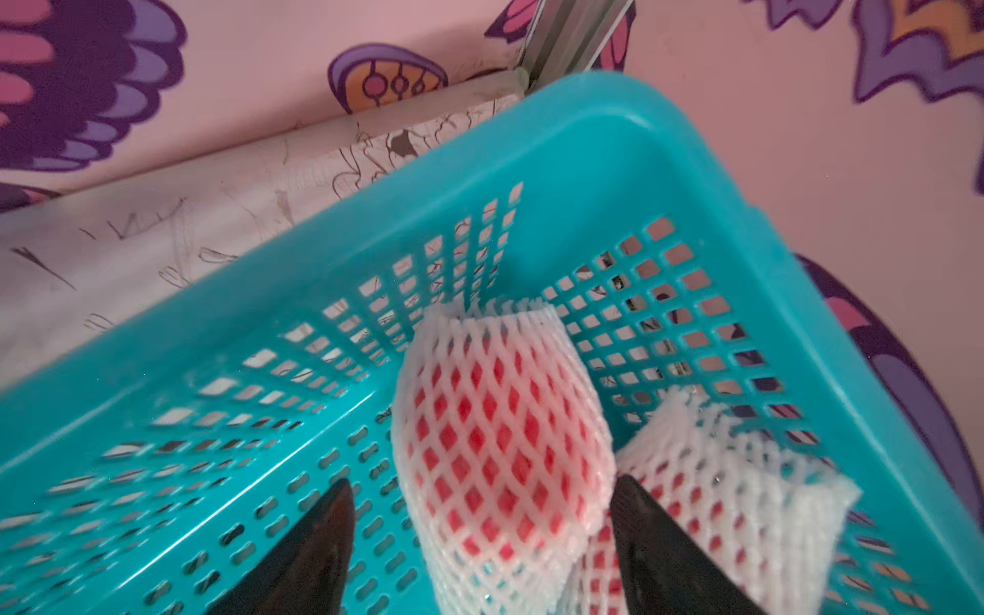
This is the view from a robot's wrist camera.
Left of the end effector or right of it, where's the teal perforated plastic basket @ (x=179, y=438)?
Answer: From what I can see, left.
I want to know how far the teal perforated plastic basket is from the camera.
Answer: Maybe 8.9 cm.
